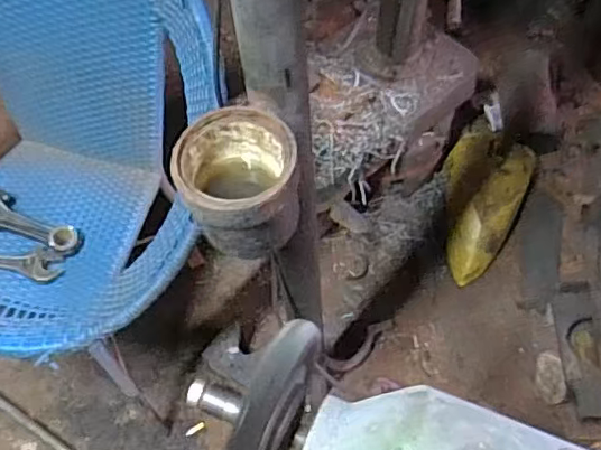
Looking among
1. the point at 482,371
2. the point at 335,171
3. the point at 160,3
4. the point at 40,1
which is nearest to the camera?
the point at 160,3

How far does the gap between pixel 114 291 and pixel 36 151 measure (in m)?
0.423

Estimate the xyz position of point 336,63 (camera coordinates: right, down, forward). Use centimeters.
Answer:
(8.8, -39.2, 158.6)

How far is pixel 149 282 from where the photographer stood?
1001 mm

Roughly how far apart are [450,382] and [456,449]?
1.143m

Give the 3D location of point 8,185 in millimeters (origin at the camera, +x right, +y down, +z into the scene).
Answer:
(-561, -76, 1246)

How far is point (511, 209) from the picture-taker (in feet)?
5.495

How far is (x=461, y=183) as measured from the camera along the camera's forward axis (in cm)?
170.1

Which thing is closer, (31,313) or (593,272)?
(31,313)

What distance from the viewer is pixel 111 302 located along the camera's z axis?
1046mm

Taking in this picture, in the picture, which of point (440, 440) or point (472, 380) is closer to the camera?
point (440, 440)

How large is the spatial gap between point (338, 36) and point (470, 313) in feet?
2.420

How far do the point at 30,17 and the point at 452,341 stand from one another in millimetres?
1123

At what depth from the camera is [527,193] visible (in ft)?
5.540

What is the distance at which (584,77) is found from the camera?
1988mm

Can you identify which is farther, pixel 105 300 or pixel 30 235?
pixel 30 235

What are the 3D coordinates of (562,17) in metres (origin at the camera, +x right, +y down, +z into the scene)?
(0.850, -0.674, 2.139)

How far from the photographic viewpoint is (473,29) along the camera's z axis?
2.344 meters

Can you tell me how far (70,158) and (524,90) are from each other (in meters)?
1.176

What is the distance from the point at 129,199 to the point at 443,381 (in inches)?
31.75

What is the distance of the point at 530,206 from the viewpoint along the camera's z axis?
1.693m

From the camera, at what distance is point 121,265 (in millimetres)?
1134

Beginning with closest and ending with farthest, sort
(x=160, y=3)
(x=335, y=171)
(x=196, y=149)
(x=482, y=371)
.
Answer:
(x=196, y=149), (x=160, y=3), (x=335, y=171), (x=482, y=371)
